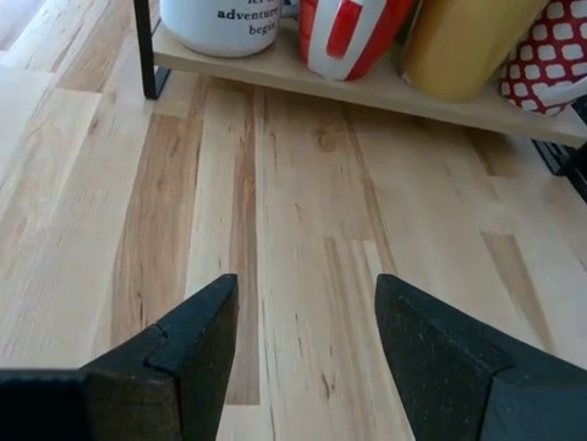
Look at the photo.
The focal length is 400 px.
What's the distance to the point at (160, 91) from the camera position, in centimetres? About 35.0 centimetres.
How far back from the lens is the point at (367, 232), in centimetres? It's 29.9 centimetres away.
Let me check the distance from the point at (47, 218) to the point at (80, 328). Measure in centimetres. Around 8.2 centimetres, point to point.
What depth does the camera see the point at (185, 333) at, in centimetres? I'd say 6.9 centimetres.
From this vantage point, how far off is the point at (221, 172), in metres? About 0.305 metres.
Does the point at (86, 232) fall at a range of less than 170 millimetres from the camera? no
